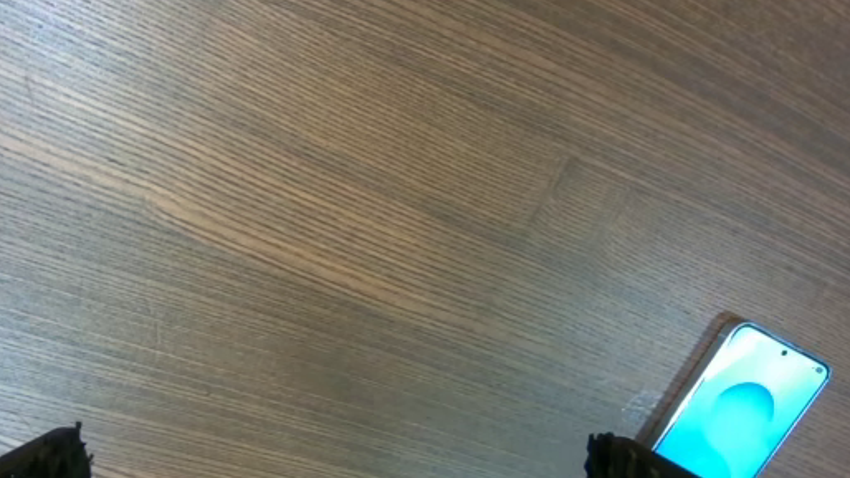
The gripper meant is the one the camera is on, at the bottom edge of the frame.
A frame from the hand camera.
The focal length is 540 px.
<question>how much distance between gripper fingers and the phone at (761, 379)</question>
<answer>29.1 centimeters</answer>
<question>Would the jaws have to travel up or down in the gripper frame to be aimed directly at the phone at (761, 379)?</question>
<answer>down</answer>
